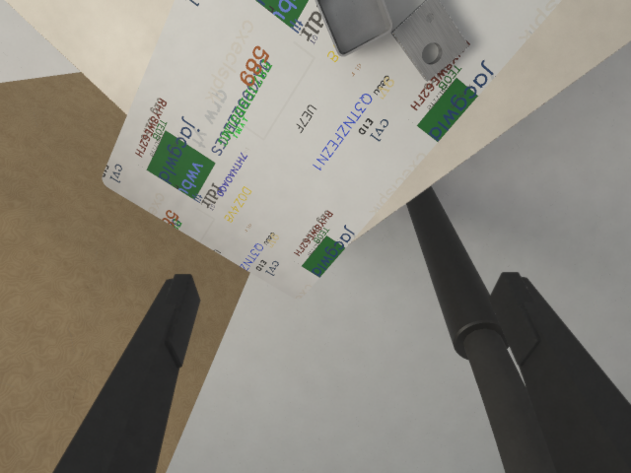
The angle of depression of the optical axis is 61 deg.
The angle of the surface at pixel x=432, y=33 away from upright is 90 deg.
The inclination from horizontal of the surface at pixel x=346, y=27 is 0 deg.
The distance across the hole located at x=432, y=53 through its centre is 22 millimetres.
